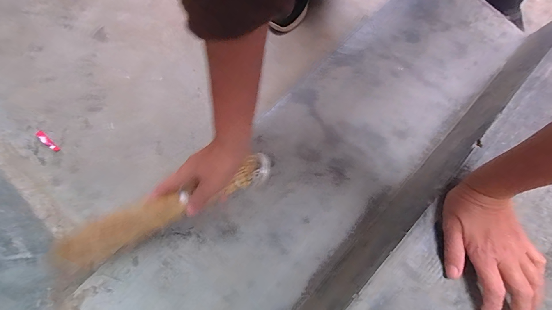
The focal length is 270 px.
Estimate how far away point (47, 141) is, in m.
0.607
